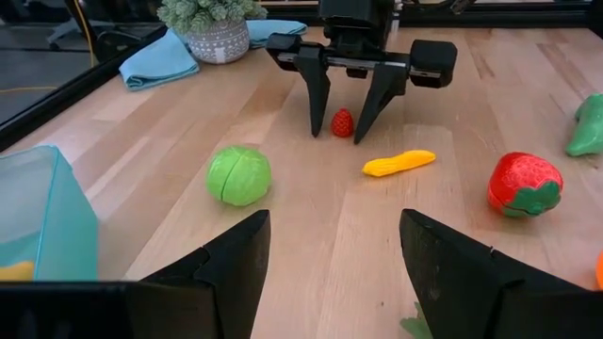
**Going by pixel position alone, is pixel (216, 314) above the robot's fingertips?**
no

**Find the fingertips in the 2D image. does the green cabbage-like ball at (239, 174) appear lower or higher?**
higher

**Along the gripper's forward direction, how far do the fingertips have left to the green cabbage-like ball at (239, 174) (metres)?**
0.119 m

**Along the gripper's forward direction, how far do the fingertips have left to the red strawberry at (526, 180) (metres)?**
0.090 m

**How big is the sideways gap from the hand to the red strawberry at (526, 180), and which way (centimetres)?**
13.6 cm right

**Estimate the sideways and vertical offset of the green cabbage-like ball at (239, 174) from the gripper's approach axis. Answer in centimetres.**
5.9 cm left, 2.5 cm down

